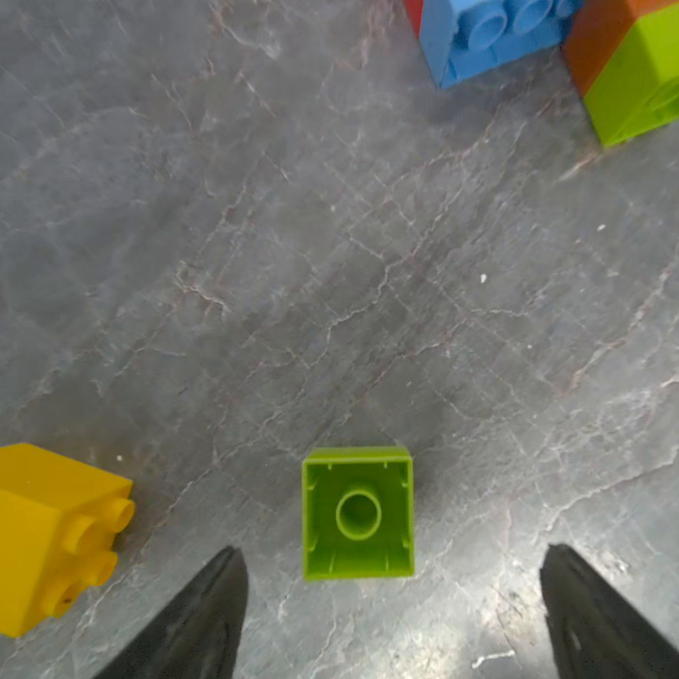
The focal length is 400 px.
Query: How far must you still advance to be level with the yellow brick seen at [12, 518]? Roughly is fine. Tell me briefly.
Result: Close to 11 millimeters.
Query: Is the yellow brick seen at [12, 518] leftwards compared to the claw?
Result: Yep.
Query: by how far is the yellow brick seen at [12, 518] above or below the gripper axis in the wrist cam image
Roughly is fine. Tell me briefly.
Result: Just 7 millimeters up.
